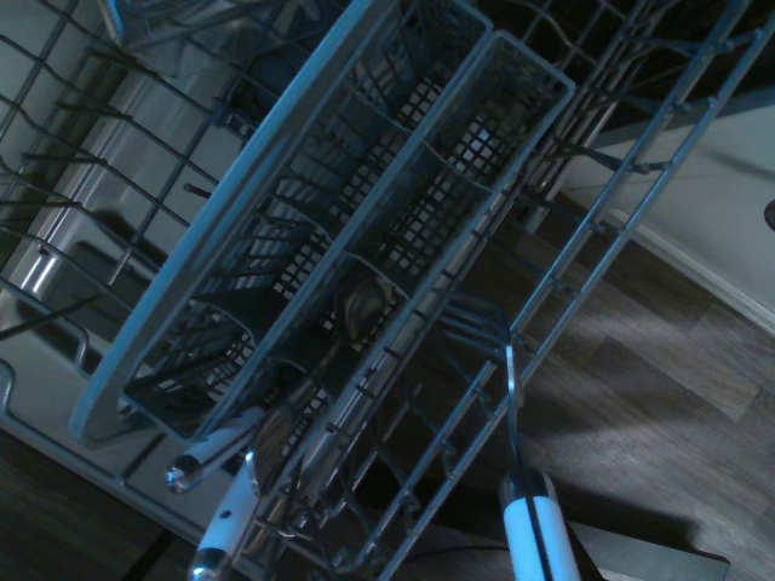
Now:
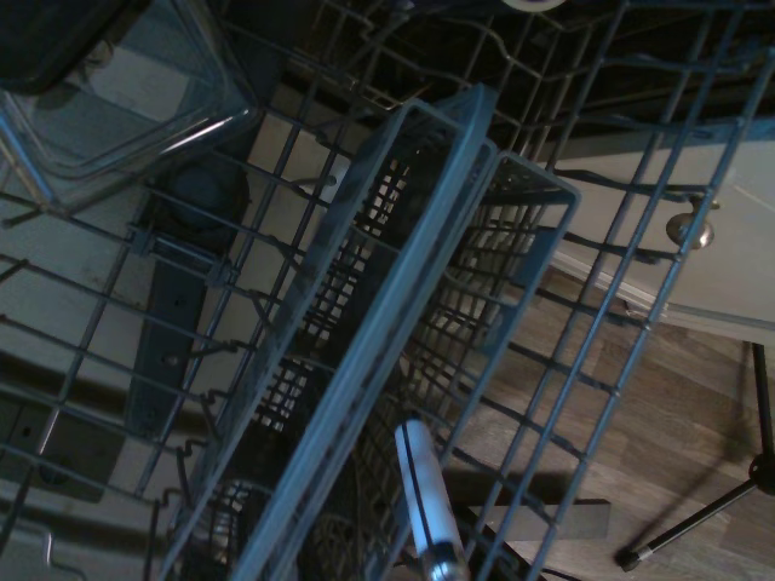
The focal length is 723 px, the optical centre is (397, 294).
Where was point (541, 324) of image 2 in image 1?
[690, 355]
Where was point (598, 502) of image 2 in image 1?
[716, 558]
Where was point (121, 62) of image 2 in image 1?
out of view
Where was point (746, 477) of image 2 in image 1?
out of view
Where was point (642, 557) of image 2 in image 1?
out of view
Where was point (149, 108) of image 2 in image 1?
out of view
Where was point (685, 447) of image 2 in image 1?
out of view
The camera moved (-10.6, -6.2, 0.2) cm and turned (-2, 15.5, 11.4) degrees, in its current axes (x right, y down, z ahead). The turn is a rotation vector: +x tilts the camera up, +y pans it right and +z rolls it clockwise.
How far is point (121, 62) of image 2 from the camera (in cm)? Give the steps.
Match in image 1: out of view, so can't triangulate
Estimated depth ≈ 29.5 cm
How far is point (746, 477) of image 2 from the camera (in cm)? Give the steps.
Match in image 1: out of view, so can't triangulate
Estimated depth ≈ 146.7 cm
